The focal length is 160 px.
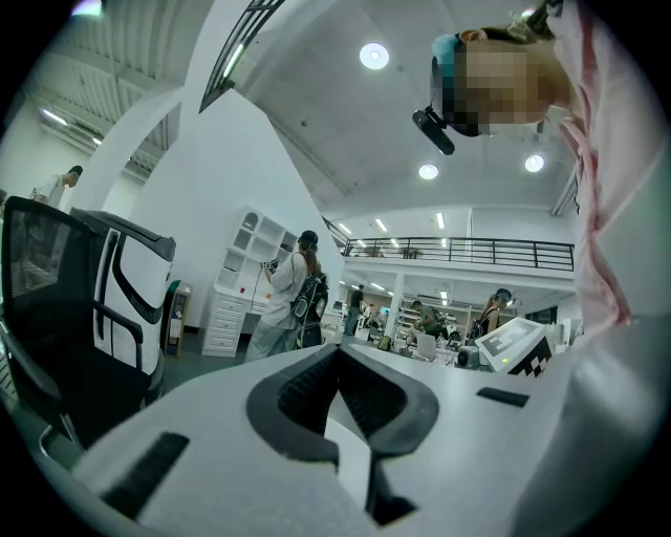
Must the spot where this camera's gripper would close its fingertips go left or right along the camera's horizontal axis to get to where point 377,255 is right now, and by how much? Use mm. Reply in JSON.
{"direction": "right", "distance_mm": 1621}

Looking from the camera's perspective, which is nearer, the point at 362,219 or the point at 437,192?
the point at 437,192

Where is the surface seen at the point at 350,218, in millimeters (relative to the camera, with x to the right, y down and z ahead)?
(700, -2133, 6802)

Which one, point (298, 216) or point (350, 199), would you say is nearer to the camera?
point (298, 216)

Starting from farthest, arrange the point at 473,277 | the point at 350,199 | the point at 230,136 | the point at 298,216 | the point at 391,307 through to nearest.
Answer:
1. the point at 350,199
2. the point at 391,307
3. the point at 473,277
4. the point at 298,216
5. the point at 230,136

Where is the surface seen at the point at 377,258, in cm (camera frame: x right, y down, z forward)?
(140.0, -26.7, 502.2)

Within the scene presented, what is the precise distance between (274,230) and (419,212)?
575.1cm

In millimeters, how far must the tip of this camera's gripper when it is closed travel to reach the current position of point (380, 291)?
6625

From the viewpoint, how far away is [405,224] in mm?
6502

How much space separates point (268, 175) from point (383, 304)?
18.994 feet

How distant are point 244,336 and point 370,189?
661.2 cm

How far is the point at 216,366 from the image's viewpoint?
3.964ft

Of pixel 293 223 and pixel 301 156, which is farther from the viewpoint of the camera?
pixel 301 156

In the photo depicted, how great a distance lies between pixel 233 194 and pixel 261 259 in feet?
3.331

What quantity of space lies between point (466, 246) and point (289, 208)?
204.12 inches

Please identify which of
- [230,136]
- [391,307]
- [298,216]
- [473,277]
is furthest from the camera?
[391,307]

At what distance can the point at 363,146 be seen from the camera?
4.635 metres

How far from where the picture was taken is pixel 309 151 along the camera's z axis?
5.417 meters

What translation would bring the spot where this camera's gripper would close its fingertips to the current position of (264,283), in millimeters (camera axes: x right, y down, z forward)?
(-1053, 200, 2122)

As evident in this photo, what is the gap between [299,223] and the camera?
2775mm

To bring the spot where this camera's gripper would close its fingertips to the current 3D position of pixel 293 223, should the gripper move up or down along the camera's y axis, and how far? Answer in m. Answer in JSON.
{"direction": "up", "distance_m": 0.806}

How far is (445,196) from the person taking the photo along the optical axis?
14.936ft

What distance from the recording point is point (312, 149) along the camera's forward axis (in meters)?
5.287

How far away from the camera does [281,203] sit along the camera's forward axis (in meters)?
2.466

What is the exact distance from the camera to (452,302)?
5509 millimetres

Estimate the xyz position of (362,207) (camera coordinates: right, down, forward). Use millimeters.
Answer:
(1157, -2526, 6392)

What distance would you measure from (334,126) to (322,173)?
78.96 inches
